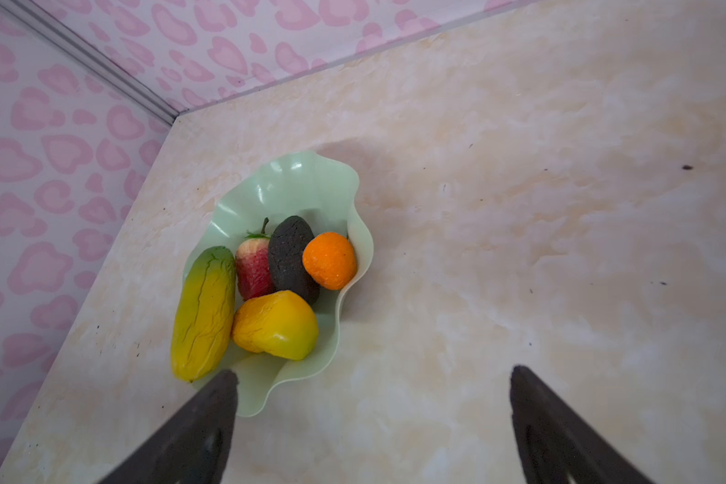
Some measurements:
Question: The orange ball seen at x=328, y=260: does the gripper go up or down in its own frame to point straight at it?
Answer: For pointing at the orange ball seen at x=328, y=260, the required vertical shift in the gripper frame is down.

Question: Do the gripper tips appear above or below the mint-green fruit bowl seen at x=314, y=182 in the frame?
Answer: In the frame, the gripper tips are below the mint-green fruit bowl seen at x=314, y=182.

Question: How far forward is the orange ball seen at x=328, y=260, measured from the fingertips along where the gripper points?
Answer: 15.7 cm forward.

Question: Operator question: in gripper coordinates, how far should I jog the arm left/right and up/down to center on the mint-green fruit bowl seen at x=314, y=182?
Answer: The gripper should go 5.6 cm left and 3.8 cm down.

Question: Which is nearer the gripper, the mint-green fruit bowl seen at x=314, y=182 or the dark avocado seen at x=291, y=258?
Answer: That would be the dark avocado.

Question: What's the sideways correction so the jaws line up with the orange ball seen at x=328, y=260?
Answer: Looks like 3.3 cm left.

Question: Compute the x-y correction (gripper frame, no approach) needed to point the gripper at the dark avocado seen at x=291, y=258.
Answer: The in-plane displacement from the gripper axis to the dark avocado seen at x=291, y=258 amounts to 7.1 cm left and 8.4 cm down.

